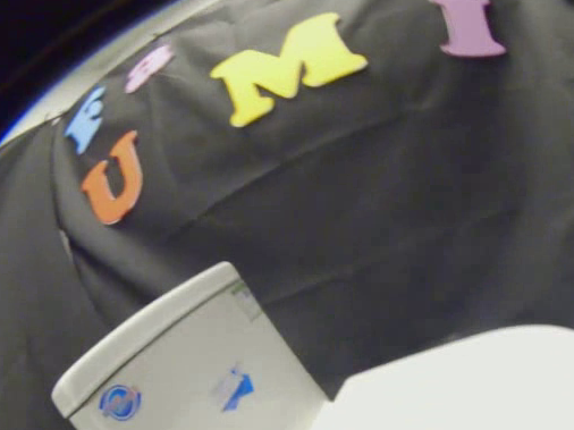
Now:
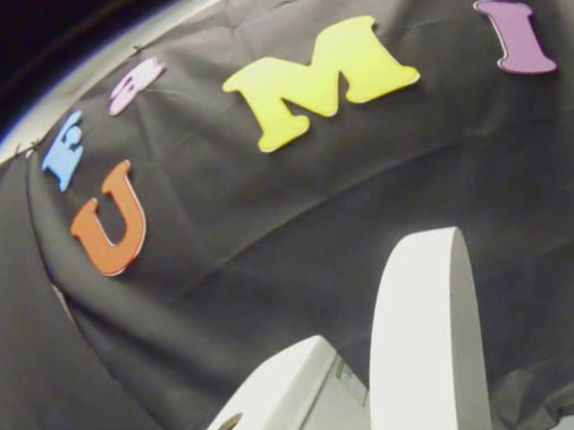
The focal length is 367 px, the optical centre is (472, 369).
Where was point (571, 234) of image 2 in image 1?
[504, 203]
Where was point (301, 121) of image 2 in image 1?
[266, 102]
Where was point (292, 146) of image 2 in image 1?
[258, 122]
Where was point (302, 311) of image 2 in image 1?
[257, 260]
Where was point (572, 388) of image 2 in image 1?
hidden
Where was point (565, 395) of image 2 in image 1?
hidden
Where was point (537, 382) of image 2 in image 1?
hidden
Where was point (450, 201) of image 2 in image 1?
[388, 169]
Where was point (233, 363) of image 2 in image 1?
hidden
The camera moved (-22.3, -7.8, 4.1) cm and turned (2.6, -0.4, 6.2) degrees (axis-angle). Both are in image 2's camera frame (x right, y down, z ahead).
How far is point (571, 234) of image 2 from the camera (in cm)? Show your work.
In image 1: (504, 203)
Lens distortion: too large to triangulate
Depth by eye ≈ 88.9 cm
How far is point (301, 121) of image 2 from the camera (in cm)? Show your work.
In image 1: (266, 102)
Lens distortion: too large to triangulate
Depth by eye ≈ 54.6 cm
